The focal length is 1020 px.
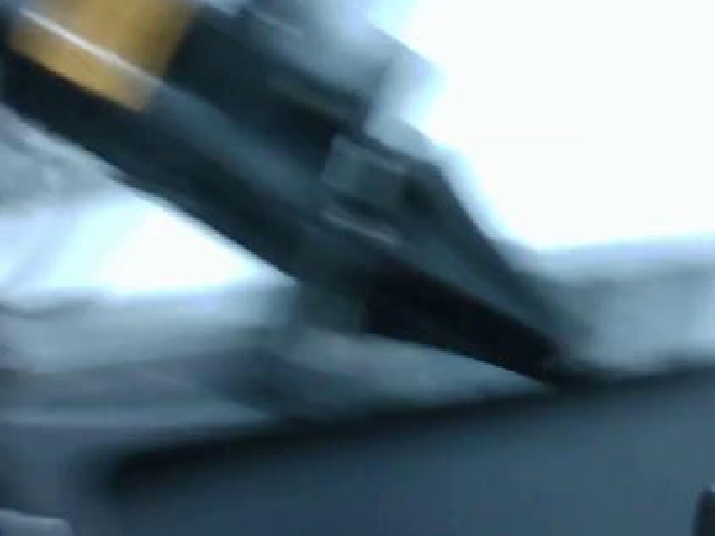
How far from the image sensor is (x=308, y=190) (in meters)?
0.28

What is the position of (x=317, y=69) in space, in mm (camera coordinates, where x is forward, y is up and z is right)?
(280, 54, -11)

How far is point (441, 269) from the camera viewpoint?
292 mm

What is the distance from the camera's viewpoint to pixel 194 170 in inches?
10.96

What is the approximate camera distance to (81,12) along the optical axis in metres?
0.26

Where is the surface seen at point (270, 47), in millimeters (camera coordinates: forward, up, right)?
(275, 59, -23)

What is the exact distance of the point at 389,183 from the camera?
28.7cm

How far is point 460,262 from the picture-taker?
29.8 centimetres

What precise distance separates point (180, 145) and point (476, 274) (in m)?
0.09

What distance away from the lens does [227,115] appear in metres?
0.28

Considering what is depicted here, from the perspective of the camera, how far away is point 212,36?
0.27 meters

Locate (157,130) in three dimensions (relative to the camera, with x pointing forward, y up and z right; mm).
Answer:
(274, 37, -53)

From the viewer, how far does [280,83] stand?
0.28m
